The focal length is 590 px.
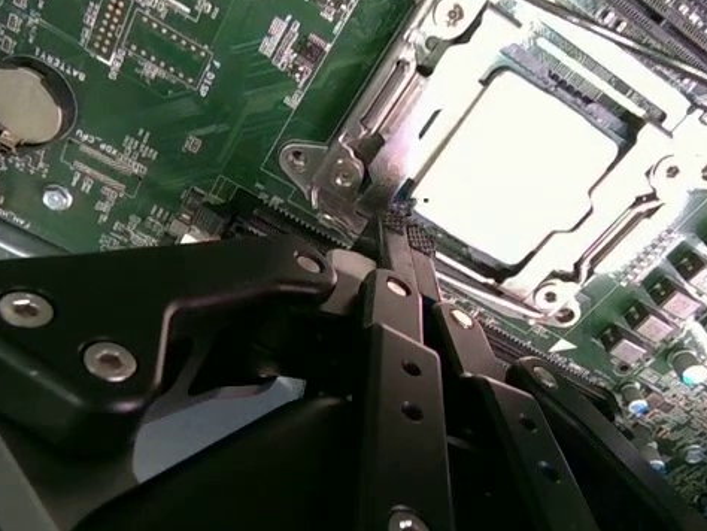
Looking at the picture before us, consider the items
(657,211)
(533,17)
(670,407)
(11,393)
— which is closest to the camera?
(11,393)

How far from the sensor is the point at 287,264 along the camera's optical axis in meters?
0.110

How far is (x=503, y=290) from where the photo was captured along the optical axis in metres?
0.171

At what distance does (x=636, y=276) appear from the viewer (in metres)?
0.174

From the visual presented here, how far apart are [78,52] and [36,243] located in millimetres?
60

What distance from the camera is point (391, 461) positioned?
7.3cm

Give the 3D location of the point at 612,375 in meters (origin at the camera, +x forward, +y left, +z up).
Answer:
(0.195, -0.086, -0.036)

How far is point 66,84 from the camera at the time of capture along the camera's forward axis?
0.149m

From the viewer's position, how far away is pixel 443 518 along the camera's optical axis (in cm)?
6.8

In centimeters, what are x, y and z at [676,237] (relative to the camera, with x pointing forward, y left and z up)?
(16.7, -9.1, 0.8)

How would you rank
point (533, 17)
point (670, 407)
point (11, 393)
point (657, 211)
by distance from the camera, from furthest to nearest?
point (670, 407) > point (657, 211) > point (533, 17) > point (11, 393)

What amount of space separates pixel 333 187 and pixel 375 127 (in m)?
0.020

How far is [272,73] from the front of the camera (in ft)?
0.482

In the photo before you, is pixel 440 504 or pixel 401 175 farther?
pixel 401 175

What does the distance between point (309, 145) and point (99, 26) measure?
0.190ft

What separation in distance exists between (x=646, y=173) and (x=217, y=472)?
13.6cm

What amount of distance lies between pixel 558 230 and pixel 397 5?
71 millimetres

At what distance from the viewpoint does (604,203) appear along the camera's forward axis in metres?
0.156

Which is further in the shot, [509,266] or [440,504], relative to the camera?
[509,266]

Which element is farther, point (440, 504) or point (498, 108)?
point (498, 108)

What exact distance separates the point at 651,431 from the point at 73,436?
0.659 ft

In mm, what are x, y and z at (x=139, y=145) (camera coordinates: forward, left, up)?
(158, 57, 32)

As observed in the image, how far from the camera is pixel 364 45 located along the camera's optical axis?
0.143 m
